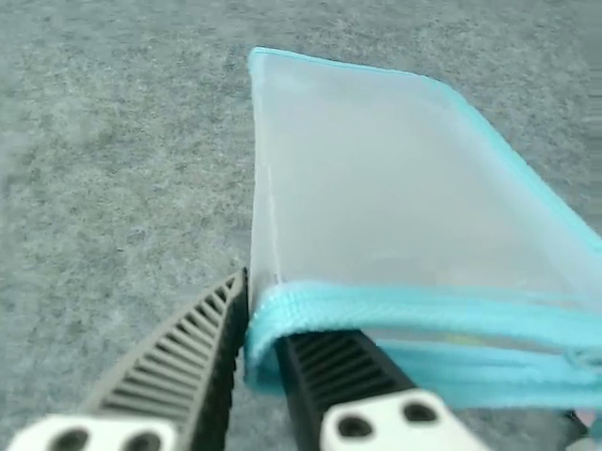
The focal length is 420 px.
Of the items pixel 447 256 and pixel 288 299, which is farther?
pixel 447 256

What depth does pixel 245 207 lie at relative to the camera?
0.718ft

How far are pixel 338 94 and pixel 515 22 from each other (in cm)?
14.7

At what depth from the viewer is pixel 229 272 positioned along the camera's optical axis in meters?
0.203

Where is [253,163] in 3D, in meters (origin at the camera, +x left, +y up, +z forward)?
(0.026, 0.036, 0.231)

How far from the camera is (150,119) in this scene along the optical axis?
24.0 cm

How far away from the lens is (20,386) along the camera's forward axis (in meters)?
0.177

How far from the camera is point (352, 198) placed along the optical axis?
0.213 m

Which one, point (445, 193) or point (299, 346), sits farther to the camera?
point (445, 193)

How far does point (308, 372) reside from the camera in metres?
0.089

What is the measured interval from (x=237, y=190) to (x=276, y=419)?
112 mm

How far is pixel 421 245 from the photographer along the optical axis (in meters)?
0.204

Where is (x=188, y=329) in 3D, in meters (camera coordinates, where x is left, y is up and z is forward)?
(0.027, -0.024, 0.101)

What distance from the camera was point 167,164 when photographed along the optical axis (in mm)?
228

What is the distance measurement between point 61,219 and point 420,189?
183mm

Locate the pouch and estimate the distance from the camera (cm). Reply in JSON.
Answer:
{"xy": [375, 189], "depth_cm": 21.9}

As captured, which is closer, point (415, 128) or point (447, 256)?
point (447, 256)

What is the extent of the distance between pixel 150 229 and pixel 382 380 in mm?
159
